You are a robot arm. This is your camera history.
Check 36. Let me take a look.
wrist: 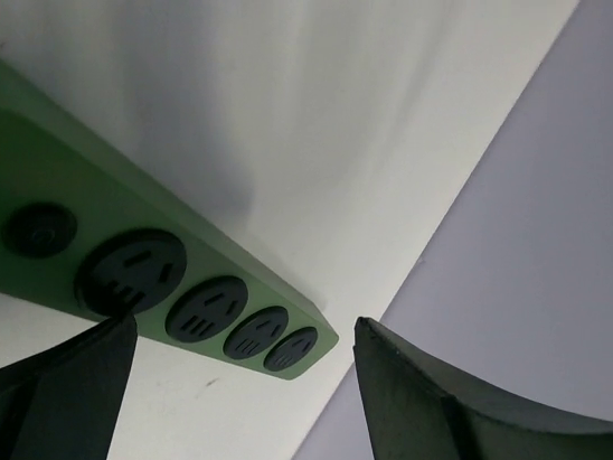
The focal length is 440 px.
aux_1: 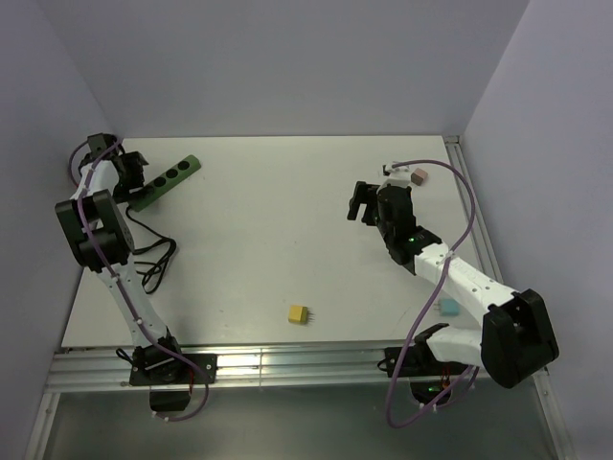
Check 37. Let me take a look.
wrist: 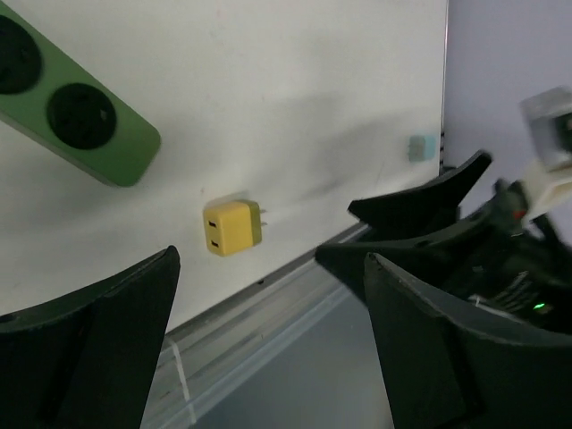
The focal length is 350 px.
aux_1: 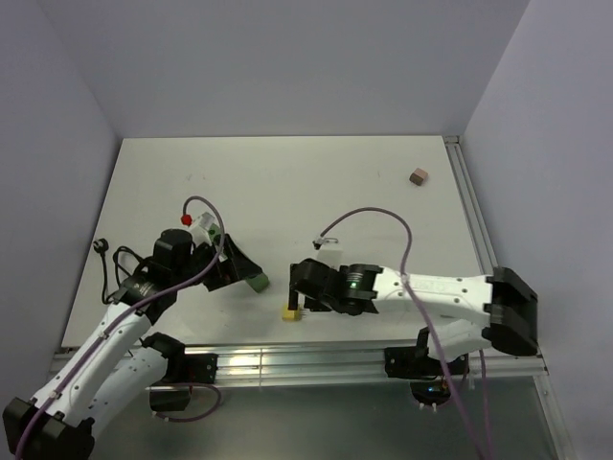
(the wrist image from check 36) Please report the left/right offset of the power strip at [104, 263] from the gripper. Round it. left: 4 cm
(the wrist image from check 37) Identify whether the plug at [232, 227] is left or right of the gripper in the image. left
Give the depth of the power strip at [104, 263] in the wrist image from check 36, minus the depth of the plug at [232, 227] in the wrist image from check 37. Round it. -17 cm
